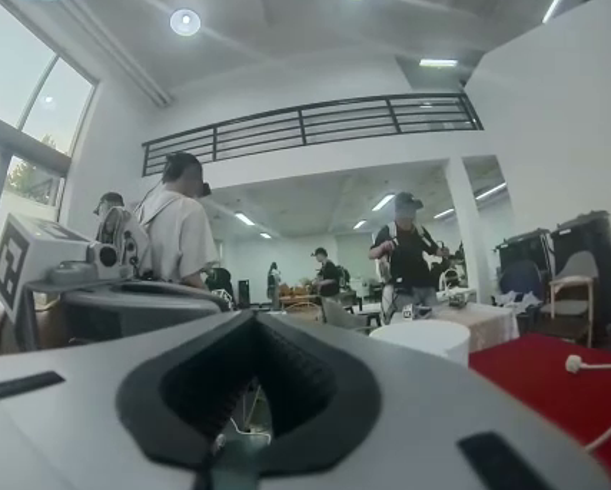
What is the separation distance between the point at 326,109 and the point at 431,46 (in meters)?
2.778

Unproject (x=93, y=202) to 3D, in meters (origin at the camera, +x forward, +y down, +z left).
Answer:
(2.115, -0.488, 2.927)

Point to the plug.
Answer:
(575, 364)

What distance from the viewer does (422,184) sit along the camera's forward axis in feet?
12.789

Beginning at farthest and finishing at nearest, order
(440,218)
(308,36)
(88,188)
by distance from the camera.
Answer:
(440,218) > (308,36) > (88,188)

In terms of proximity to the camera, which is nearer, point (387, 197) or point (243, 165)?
point (243, 165)

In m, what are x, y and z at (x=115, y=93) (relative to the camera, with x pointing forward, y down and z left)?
(2.129, -2.385, 3.038)

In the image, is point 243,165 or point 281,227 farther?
point 281,227

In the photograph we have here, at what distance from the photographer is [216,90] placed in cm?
302.6

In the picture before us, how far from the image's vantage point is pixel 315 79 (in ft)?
9.824

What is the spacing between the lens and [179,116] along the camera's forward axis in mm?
3014

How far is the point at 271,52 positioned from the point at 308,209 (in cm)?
322.2

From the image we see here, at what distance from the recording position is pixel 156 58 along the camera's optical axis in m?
2.330

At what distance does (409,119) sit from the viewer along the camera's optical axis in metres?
2.921

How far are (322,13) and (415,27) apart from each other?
181.2 cm

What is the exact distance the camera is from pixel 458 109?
2.882 meters

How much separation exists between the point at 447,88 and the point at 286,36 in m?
3.152

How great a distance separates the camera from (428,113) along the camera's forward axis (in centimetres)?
290.6
